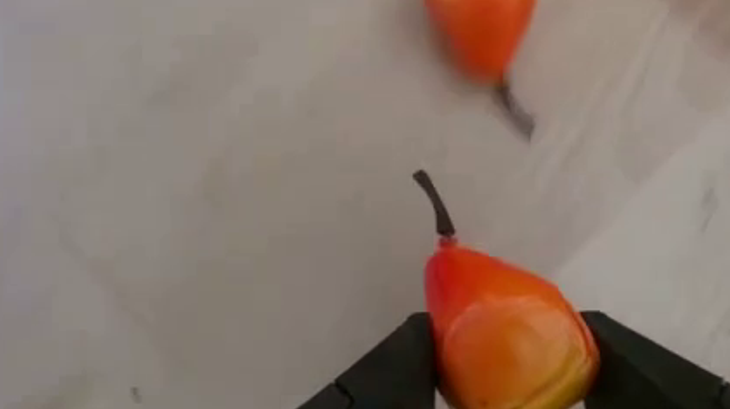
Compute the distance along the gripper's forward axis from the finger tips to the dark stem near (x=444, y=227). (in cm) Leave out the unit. 3.7
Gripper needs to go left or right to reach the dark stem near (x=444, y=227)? left
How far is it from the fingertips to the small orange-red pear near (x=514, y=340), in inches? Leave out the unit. 0.7
